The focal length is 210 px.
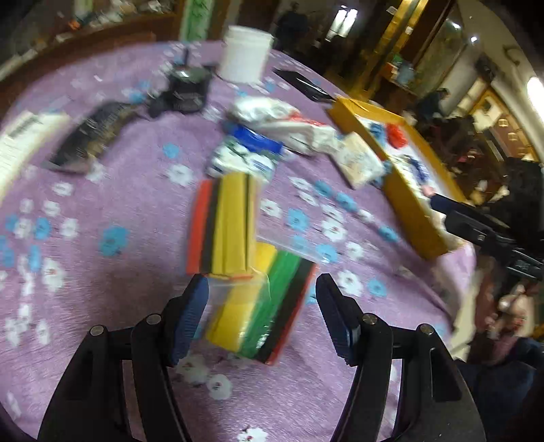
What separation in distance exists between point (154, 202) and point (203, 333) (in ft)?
0.36

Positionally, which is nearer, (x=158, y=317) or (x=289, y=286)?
(x=158, y=317)

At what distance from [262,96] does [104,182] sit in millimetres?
277

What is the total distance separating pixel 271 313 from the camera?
0.373 feet

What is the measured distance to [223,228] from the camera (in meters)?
0.13

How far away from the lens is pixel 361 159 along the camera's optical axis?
221mm

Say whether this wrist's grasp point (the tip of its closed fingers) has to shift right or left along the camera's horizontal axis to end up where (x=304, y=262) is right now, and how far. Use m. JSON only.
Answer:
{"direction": "right", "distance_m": 0.028}

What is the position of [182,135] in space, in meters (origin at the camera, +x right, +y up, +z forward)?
(-0.086, 0.096, 0.206)

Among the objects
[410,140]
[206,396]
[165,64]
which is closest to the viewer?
[206,396]

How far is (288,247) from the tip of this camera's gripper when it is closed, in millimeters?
47

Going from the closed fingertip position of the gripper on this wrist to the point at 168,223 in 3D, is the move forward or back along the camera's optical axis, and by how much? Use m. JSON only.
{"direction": "forward", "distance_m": 0.024}

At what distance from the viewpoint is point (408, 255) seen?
0.20 m

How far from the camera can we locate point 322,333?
13.8cm

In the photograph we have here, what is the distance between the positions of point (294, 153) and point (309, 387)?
23.7 centimetres

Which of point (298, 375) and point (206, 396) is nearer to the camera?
point (206, 396)

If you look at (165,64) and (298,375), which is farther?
(165,64)

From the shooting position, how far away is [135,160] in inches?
6.91

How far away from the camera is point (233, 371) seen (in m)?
0.11

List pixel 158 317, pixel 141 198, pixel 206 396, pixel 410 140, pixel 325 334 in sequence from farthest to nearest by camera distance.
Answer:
pixel 410 140, pixel 141 198, pixel 325 334, pixel 206 396, pixel 158 317

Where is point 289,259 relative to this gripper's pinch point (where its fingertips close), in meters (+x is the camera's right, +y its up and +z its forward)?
(0.019, 0.011, 0.002)

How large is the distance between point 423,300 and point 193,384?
0.24 metres

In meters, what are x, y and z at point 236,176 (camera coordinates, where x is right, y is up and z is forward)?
(-0.018, 0.034, 0.152)

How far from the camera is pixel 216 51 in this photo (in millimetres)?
420

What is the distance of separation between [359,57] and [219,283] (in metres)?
2.35

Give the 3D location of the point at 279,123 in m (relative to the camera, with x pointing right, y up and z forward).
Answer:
(0.020, 0.105, 0.204)

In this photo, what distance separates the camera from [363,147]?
0.725ft
